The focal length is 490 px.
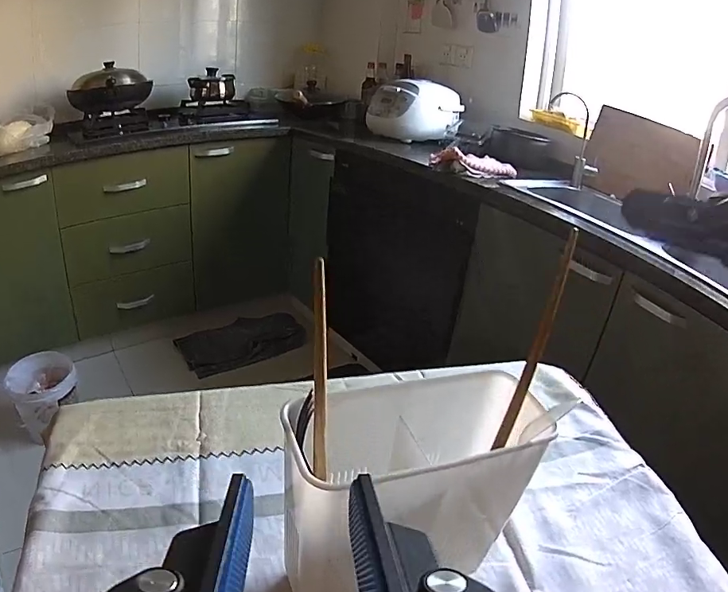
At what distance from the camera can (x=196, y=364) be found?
1.661 metres

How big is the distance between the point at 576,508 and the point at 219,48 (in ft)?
7.166

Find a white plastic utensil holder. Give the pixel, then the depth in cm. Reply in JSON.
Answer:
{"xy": [407, 487], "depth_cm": 21.1}

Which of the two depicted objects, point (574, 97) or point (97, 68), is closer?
point (574, 97)

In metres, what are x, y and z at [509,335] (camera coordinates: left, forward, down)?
(-0.361, 1.174, 0.088)

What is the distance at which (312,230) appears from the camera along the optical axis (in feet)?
5.877

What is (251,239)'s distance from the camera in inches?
73.12

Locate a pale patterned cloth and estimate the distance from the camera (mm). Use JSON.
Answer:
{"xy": [161, 487], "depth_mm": 358}

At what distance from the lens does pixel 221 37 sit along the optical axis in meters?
1.917

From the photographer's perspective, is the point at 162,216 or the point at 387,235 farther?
the point at 162,216

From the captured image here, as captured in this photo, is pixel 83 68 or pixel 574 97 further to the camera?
pixel 83 68

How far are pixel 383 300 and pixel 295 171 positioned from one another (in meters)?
0.615

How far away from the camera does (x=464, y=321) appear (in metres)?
1.289

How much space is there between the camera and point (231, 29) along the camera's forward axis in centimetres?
193.3

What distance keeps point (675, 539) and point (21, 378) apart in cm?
160.2

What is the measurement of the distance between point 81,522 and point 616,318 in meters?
0.973

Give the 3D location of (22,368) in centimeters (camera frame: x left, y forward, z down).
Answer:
(105.6, 124.7, 19.4)

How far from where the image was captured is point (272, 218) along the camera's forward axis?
6.129 feet

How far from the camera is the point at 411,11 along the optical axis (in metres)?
1.833
